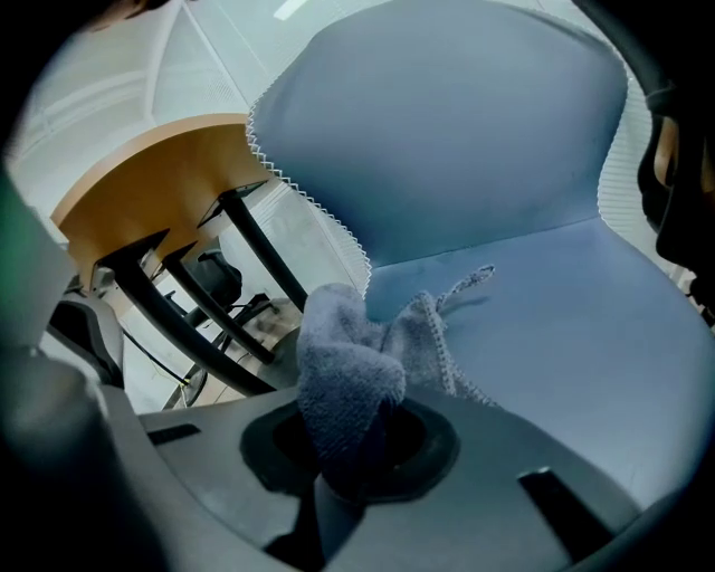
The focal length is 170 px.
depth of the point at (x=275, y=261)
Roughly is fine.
Depth: 59 centimeters.
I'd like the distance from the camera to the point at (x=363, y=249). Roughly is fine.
Close to 23 centimeters.
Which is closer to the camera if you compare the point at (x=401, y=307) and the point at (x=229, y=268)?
The closer one is the point at (x=401, y=307).
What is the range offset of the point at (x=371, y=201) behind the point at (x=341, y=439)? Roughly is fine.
Depth difference is 12 centimeters.
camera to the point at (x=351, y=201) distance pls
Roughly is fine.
Somewhere near 19 centimeters.
